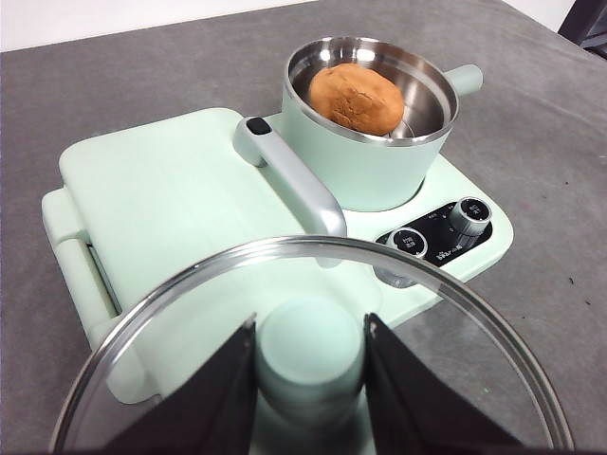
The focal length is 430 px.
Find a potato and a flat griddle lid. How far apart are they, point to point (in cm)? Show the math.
Potato: pixel (356, 98), depth ≈ 37.3 cm
Flat griddle lid: pixel (153, 185), depth ≈ 34.1 cm
Difference across the image ≈ 18.2 cm
Depth difference = 37.3 - 34.1 = 3.2 cm
Distance = √(difference across the image² + depth difference²) = √(18.2² + 3.2²) = 18.5 cm
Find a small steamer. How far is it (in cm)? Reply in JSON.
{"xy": [365, 161], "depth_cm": 35.0}
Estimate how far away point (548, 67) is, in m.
0.754
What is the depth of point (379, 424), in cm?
10.2
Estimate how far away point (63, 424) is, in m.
0.138
